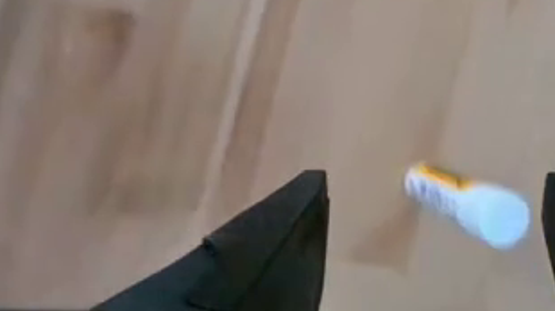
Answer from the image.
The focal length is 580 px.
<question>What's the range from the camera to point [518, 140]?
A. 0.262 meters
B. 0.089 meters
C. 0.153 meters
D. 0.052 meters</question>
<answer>A. 0.262 meters</answer>
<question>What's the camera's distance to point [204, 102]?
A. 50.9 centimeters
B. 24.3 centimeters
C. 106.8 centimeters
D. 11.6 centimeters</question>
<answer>B. 24.3 centimeters</answer>
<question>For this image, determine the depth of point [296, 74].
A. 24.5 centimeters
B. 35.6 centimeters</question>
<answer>A. 24.5 centimeters</answer>
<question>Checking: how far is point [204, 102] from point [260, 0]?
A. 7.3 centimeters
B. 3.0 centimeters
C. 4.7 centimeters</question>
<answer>C. 4.7 centimeters</answer>
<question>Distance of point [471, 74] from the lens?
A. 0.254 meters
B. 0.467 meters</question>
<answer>A. 0.254 meters</answer>
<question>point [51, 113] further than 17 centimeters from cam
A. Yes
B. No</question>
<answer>A. Yes</answer>
